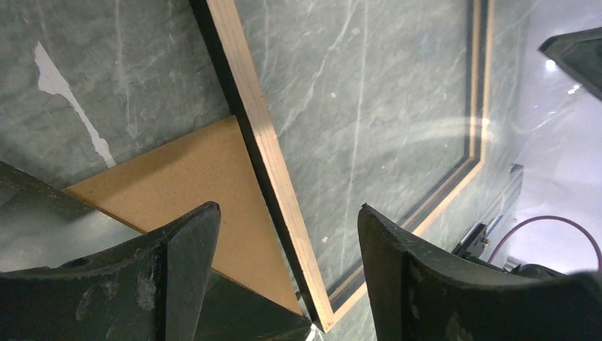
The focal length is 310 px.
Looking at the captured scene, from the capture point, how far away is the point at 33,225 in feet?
0.466

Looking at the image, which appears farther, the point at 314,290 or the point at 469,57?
the point at 469,57

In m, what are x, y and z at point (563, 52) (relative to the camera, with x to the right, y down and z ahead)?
(0.219, -0.099, 0.252)

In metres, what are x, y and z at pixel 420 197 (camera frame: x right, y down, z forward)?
(0.154, 0.032, 0.391)

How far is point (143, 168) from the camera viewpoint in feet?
0.549

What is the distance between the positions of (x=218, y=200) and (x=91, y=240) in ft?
0.237

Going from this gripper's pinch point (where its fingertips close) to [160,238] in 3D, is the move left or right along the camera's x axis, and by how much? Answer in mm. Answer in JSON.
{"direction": "left", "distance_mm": 37}

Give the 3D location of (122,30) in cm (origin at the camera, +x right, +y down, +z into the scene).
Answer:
(-8.6, -6.9, 14.7)

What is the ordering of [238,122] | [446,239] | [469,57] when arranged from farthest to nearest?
1. [446,239]
2. [469,57]
3. [238,122]

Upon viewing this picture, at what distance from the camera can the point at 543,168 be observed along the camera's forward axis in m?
0.630

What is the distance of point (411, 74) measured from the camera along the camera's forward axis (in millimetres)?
310

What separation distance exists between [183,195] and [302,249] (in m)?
0.102

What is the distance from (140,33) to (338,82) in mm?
147

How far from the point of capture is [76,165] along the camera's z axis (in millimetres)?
150

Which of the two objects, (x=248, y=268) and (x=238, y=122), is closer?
(x=238, y=122)

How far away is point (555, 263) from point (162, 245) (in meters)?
0.907

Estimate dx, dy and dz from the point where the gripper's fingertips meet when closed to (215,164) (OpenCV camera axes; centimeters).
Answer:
(-4.8, -2.3, 4.5)

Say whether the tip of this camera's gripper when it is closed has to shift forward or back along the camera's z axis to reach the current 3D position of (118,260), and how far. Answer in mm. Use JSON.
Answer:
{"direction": "back", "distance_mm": 73}

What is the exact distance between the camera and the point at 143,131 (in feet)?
0.541

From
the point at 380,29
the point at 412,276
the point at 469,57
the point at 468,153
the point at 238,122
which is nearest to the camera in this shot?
the point at 412,276

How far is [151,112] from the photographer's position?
0.165 meters

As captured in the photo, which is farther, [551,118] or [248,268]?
[551,118]

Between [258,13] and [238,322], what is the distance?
22.3cm

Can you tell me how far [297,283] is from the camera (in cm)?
27.6

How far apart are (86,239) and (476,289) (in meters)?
0.179

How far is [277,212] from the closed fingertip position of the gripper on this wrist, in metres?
0.077

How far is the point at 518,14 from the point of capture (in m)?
0.443
